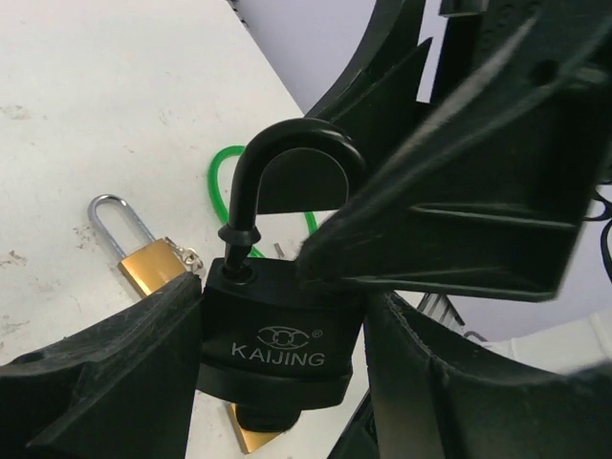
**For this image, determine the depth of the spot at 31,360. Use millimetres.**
73 mm

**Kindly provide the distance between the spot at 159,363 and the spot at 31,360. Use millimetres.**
28 mm

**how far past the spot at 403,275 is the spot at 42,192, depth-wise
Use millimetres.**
269 mm

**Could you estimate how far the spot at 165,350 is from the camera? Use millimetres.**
100 mm

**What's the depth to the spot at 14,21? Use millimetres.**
454 mm

